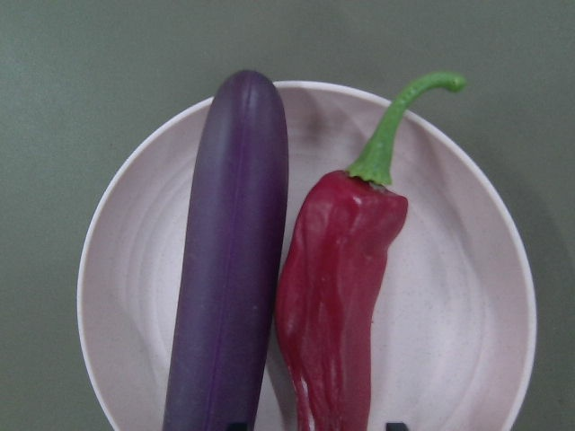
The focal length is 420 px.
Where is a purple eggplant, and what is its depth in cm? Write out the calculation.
Location: (230, 268)
Edge pixels: (184, 248), (280, 259)
Size in pixels = √((280 - 184)² + (259 - 248)²) = 97 px
Physical size ≈ 3.9 cm
Distance = focal length · physical size / size in pixels = 420 · 3.9 / 97 = 16.9 cm
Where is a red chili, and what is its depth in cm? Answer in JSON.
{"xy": [338, 287], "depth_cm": 16.4}
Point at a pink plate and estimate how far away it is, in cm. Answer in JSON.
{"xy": [449, 315], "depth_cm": 19.6}
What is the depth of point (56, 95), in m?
0.23
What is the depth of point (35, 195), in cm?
23.5
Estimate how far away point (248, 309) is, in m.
0.16
